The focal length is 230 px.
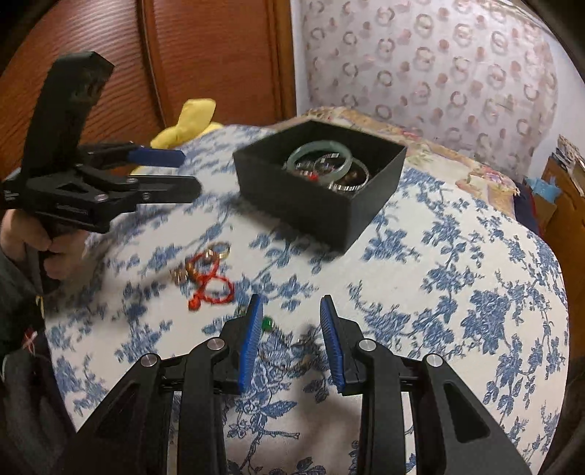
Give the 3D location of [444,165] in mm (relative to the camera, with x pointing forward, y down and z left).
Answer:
(836, -384, -724)

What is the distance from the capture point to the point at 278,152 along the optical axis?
0.240m

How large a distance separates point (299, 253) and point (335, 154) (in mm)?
129

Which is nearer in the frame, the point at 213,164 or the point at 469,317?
the point at 469,317

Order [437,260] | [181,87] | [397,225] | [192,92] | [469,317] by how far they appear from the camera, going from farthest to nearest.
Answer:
[192,92], [181,87], [397,225], [437,260], [469,317]

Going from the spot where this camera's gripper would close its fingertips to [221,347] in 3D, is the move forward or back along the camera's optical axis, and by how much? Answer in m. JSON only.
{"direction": "back", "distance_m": 0.053}

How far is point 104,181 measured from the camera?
0.090 meters

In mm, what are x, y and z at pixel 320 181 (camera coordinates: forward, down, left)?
(208, -63, -28)

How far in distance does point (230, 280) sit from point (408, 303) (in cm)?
13.7

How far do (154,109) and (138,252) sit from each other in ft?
2.633

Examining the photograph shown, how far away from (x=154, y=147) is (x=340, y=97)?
1.864 m

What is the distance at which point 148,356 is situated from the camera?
0.065 meters

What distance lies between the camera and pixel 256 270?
0.573ft

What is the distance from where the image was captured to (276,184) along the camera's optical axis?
0.180 meters

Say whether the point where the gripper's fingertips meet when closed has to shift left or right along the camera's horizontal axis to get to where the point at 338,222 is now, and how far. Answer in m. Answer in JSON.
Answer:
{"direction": "right", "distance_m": 0.033}

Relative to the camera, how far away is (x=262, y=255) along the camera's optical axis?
18.4cm

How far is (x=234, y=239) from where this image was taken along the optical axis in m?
0.198

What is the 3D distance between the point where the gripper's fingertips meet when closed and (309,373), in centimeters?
4.2

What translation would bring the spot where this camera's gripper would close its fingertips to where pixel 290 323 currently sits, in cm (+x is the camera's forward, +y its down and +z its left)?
(1.5, 1.5, 0.2)

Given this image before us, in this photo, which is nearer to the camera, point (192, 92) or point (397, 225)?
point (397, 225)

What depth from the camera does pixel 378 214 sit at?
21.0 centimetres

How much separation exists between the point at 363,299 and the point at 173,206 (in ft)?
0.755

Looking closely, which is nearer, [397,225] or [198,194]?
[198,194]

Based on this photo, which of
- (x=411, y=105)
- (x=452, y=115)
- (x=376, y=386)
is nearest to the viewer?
(x=376, y=386)

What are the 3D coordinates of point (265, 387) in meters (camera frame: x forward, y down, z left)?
(0.115, 0.085, 0.015)

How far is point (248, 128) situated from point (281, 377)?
43.1 cm

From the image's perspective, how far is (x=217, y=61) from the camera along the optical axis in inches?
27.94
